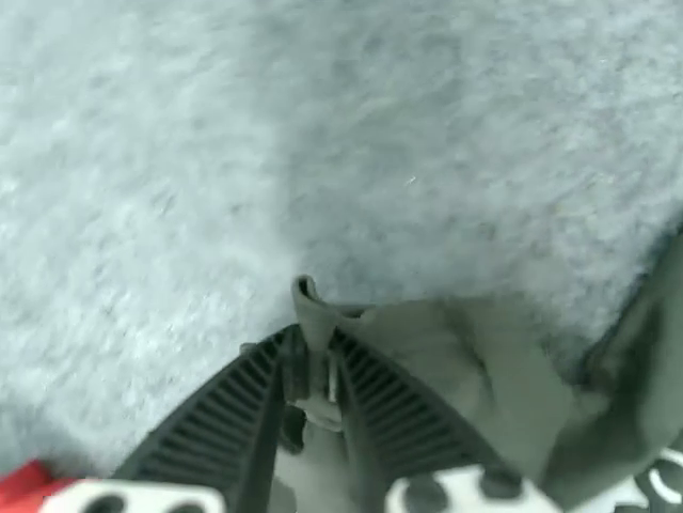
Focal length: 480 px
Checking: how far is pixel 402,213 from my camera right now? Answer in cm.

18.5 centimeters

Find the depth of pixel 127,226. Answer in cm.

19.2 centimeters

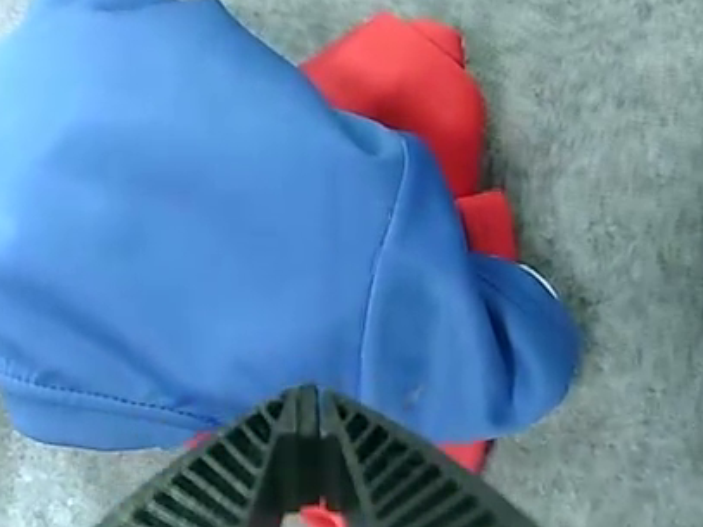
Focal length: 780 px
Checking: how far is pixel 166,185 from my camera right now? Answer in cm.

24.5 centimeters

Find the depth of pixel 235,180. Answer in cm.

24.0 centimeters

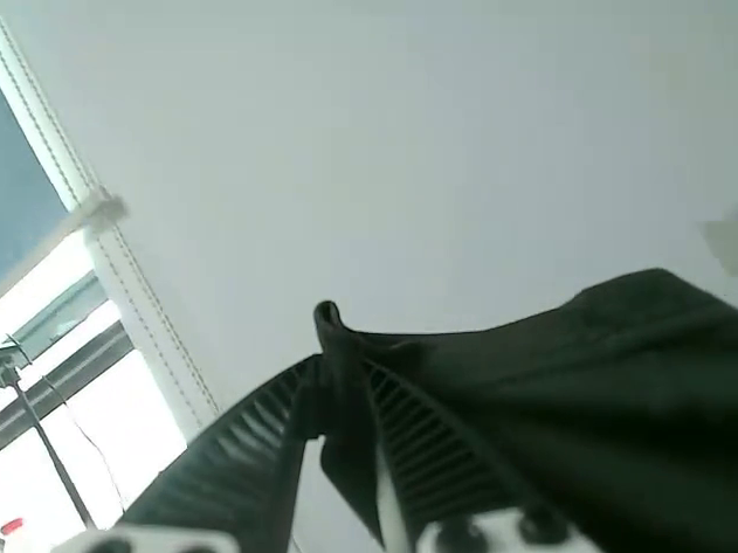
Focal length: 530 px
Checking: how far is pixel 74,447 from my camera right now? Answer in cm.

83.9 centimeters

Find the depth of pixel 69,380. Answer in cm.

89.3 centimeters

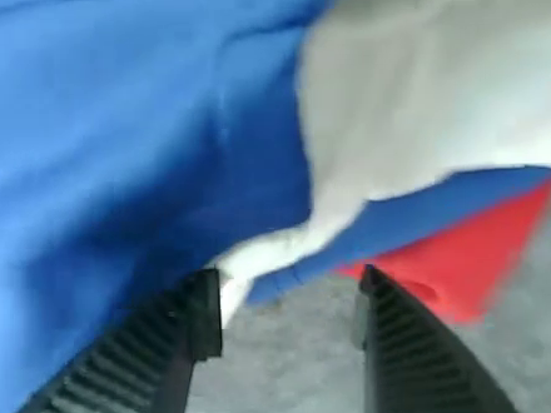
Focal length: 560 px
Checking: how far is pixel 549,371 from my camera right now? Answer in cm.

19.9 centimeters

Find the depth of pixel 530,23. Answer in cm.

11.8 centimeters

